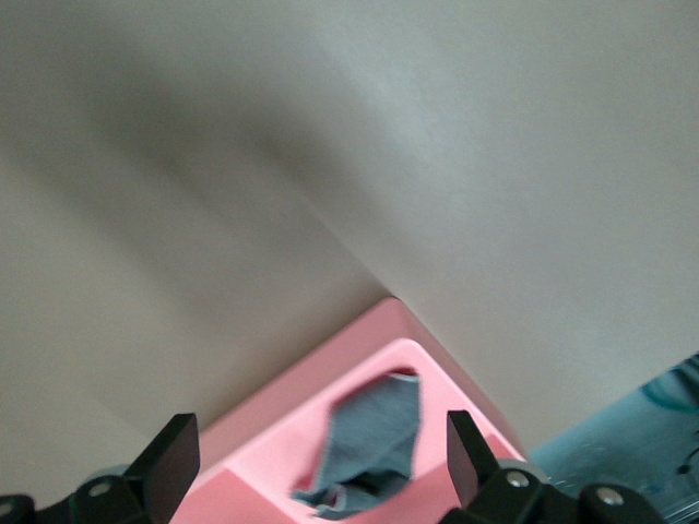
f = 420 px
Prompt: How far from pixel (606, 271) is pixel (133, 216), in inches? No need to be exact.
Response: Around 19 in, point to point.

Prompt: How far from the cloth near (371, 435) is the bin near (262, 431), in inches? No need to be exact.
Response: Around 6 in, point to point.

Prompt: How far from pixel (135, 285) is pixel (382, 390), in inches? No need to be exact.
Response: Around 11 in, point to point.

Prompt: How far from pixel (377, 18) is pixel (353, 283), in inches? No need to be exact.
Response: Around 9 in, point to point.

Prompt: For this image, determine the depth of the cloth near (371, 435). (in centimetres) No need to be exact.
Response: The depth is 47 cm.

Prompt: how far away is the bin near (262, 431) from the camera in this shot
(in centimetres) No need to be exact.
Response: 38 cm, roughly.

